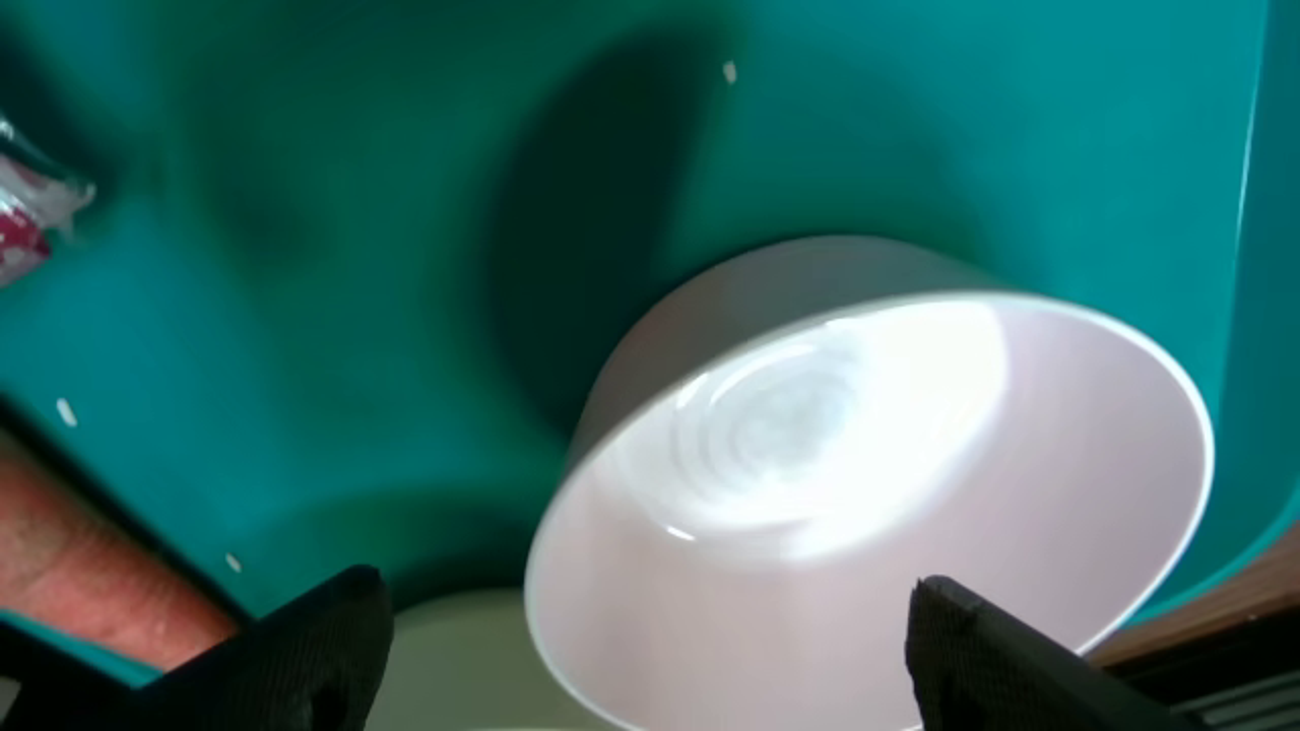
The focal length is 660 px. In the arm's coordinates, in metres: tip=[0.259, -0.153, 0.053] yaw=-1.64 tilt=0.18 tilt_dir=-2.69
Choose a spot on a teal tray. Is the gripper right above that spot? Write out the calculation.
Teal tray: pixel (421, 181)
Where the gripper would land: (625, 370)
Offset right in the image ≈ -0.036 m
Offset up in the image ≈ 0.042 m
Image right, in the arm's axes = (cos(yaw), sin(yaw)) = (cos(-1.64), sin(-1.64)) = (-0.069, -0.998)
Image up, in the arm's axes = (-sin(yaw), cos(yaw)) = (0.998, -0.069)
Move = offset right × image right + offset up × image up = -0.036 × (-0.069, -0.998) + 0.042 × (0.998, -0.069) = (0.044, 0.033) m
Goal = tip + move = (0.259, -0.153) + (0.044, 0.033) = (0.303, -0.120) m
Distance to move = √(0.044² + 0.033²) = 0.055 m
Lined up (within 0.02 m)? 0.055 ≥ 0.02, so no
